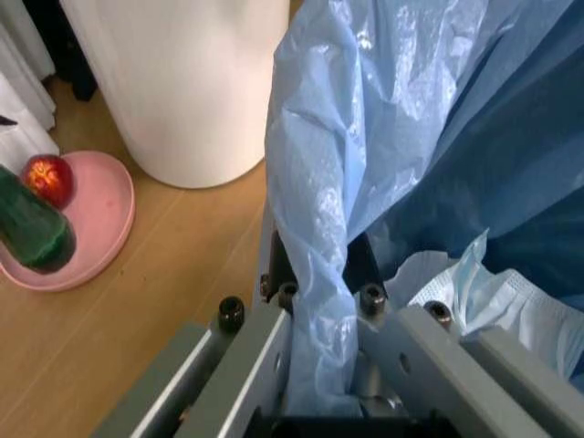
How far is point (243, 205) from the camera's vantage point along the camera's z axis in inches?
22.39

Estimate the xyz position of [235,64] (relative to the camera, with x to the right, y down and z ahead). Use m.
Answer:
(-0.079, -0.170, 0.427)

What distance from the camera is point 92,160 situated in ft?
1.819

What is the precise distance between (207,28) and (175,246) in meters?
0.280

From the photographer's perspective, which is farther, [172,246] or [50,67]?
[50,67]

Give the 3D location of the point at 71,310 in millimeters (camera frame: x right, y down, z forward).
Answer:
(-347, 107, 465)

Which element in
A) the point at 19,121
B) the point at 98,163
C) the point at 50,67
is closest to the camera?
the point at 19,121

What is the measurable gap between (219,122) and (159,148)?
0.116m

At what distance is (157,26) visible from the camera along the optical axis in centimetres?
36.1

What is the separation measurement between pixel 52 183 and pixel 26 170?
3.6 centimetres

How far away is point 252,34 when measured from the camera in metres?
0.415

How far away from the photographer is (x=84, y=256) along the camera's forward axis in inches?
19.45

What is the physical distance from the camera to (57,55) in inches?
25.58

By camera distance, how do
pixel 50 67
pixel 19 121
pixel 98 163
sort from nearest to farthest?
pixel 19 121, pixel 98 163, pixel 50 67

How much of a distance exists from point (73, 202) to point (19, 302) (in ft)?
0.476

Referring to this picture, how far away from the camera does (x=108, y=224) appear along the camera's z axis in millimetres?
520

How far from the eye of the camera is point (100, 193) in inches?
21.39

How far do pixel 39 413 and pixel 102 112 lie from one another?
0.446m

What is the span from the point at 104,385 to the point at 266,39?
450mm

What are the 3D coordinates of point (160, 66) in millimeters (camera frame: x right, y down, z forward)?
(-176, -157, 398)

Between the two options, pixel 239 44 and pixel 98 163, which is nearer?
pixel 239 44

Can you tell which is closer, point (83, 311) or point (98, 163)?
point (83, 311)

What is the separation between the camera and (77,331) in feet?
1.486
